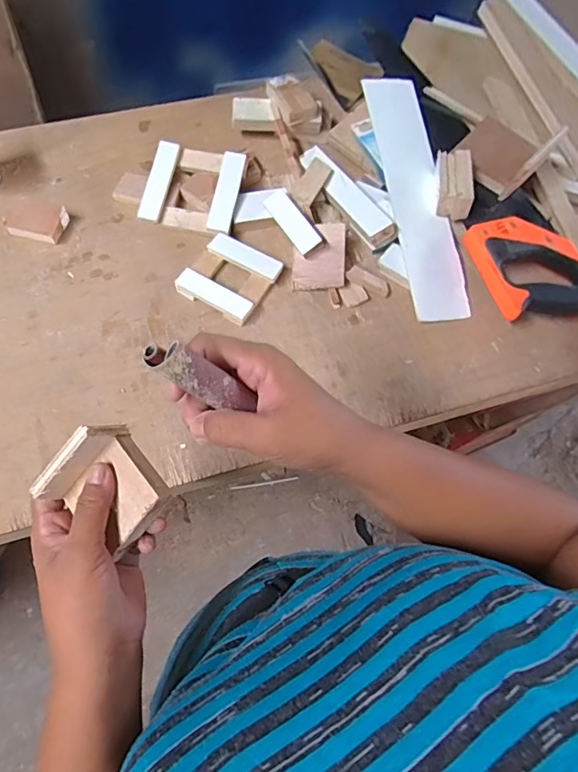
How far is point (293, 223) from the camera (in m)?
0.57
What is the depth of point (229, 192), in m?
0.60
